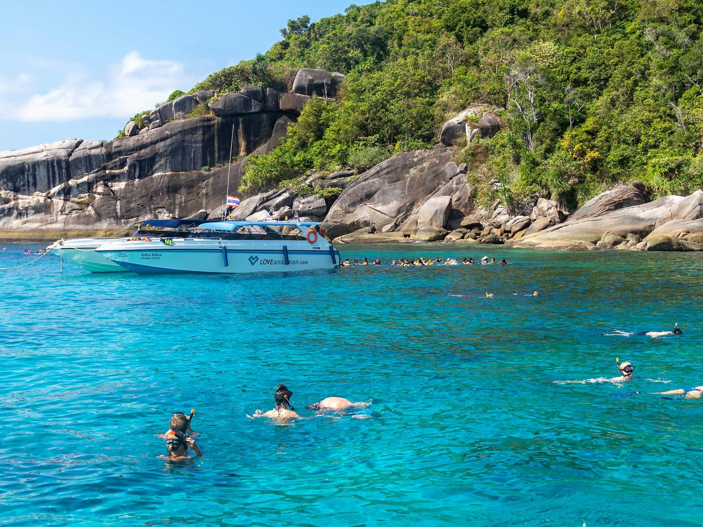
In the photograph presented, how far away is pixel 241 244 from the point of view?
35.0 m

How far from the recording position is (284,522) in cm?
776

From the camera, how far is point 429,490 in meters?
8.53

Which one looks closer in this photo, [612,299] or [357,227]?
[612,299]

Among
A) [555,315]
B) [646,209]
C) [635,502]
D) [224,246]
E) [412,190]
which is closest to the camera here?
[635,502]

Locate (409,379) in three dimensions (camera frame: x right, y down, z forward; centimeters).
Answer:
(108, 212, 1396)

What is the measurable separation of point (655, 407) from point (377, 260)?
30.8 metres

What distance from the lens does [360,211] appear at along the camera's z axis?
64.5 metres

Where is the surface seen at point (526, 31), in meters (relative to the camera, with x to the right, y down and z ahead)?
(17.07, -22.57, 71.53)

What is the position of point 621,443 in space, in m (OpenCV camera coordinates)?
(3.55, 2.35, 9.94)

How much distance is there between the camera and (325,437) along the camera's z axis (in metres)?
10.6

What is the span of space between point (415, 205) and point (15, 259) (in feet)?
99.7

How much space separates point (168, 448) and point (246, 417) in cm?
195

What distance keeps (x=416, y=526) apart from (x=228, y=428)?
4307 millimetres

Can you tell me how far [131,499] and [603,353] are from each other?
10684mm

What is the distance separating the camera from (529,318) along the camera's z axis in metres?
20.8

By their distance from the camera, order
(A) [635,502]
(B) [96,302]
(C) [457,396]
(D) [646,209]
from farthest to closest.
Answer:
(D) [646,209] → (B) [96,302] → (C) [457,396] → (A) [635,502]

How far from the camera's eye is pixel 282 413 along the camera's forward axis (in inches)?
452

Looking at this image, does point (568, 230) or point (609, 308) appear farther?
point (568, 230)

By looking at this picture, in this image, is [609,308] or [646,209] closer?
[609,308]

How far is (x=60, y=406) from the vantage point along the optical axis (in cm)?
1238

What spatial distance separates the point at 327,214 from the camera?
223 feet

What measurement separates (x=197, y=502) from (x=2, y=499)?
2.10 m
